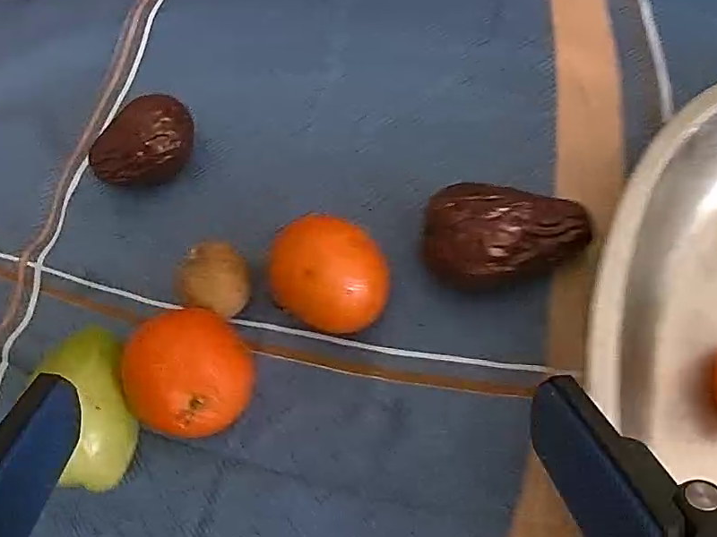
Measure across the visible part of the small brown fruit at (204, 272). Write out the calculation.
True size ≈ 2.4 cm
Edge pixels: (180, 264), (249, 289)
Size in the image = √((249 - 180)² + (289 - 264)²) = 73 px
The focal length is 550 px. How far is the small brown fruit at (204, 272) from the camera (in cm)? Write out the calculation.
Depth = focal length × true size / size in the image = 550 × 2.4 / 73 = 18.1 cm
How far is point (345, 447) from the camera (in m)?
0.155
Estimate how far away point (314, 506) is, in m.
0.148
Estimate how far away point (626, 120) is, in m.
0.176
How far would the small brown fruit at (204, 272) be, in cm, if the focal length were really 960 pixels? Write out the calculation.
Depth = focal length × true size / size in the image = 960 × 2.4 / 73 = 31.6 cm
